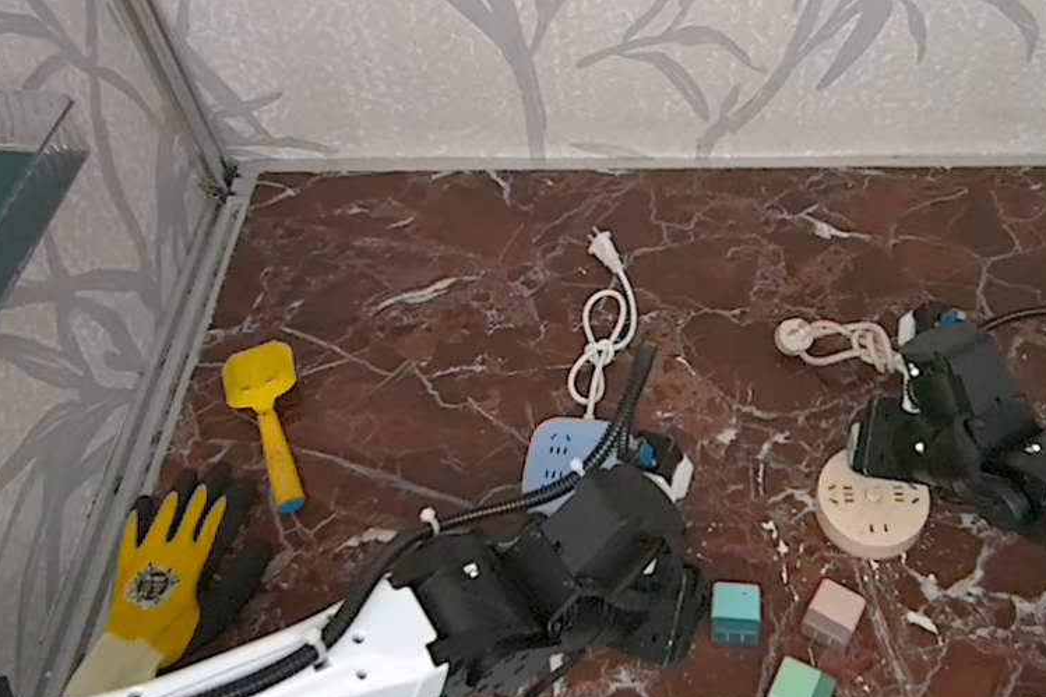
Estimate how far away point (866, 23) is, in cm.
113.6
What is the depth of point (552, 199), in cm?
121.8
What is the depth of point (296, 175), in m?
1.241
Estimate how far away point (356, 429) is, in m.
1.014
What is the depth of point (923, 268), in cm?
115.0
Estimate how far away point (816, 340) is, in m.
1.059
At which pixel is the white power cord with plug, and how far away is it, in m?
(609, 317), 1.097 m
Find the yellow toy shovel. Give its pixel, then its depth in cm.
(253, 379), 102.6 cm
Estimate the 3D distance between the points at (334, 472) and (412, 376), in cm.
12.4
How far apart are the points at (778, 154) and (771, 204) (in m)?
0.099
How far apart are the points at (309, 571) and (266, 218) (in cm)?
45.2
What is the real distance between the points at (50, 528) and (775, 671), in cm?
67.5
